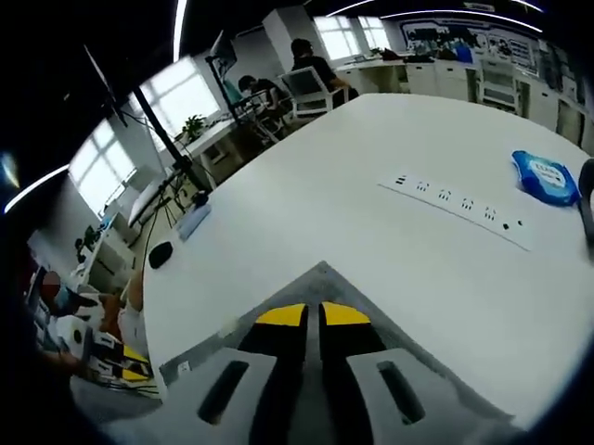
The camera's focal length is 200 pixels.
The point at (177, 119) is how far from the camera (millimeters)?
3191 millimeters

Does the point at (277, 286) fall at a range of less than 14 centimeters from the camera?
nope

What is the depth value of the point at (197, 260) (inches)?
14.4 inches

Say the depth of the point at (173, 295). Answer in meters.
0.317 meters

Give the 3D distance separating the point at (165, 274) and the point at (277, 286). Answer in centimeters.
33.7 centimeters

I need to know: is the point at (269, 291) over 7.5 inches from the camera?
yep

